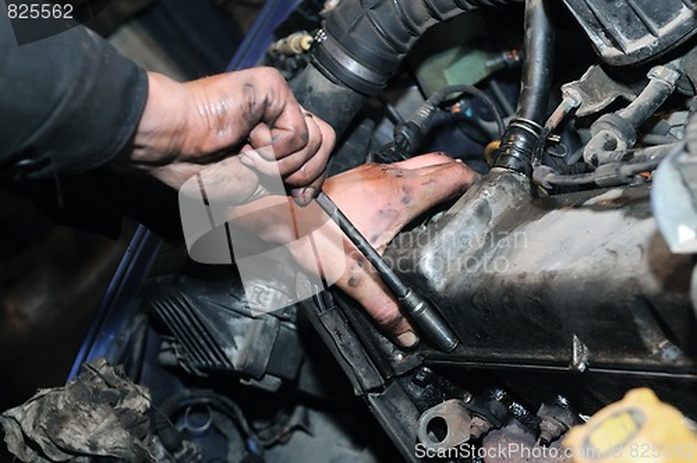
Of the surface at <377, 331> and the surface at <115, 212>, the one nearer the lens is the surface at <377, 331>.
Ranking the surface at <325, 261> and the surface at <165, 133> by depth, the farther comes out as the surface at <325, 261>.
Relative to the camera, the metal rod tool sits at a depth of 92 cm.
